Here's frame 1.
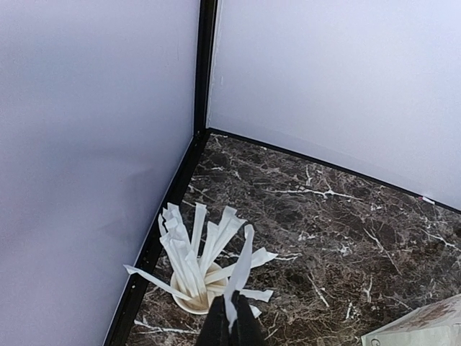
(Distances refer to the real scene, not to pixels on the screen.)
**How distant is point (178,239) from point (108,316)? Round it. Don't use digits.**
Twenty-eight centimetres

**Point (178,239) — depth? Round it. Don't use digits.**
Twenty-eight centimetres

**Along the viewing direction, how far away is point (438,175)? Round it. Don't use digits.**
Fifty-nine centimetres

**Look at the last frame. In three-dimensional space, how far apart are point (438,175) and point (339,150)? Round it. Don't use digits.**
Thirty-eight centimetres

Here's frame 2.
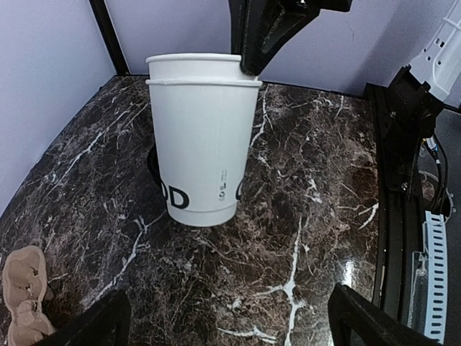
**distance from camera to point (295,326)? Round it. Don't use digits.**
Twenty-four centimetres

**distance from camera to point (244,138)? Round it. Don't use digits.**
Eighteen centimetres

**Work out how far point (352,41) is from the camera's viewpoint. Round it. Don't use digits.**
Forty-four centimetres

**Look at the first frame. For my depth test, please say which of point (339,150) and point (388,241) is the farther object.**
Point (339,150)

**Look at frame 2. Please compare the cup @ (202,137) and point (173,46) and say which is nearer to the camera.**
The cup @ (202,137)

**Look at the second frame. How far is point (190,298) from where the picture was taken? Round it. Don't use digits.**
Twenty-eight centimetres

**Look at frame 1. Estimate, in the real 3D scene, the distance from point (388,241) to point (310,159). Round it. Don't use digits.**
Thirty-two centimetres

